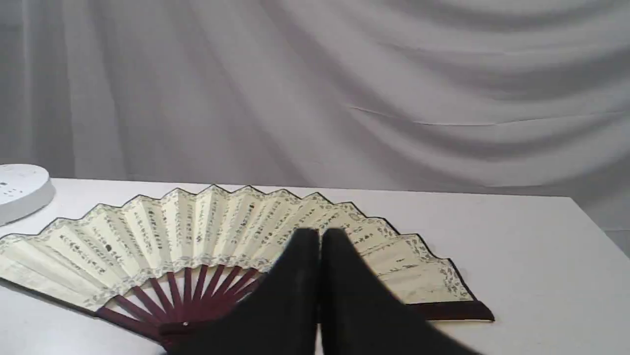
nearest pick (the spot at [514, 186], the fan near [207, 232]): the fan near [207, 232]
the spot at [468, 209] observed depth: 0.66 m
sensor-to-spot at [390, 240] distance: 0.57 m
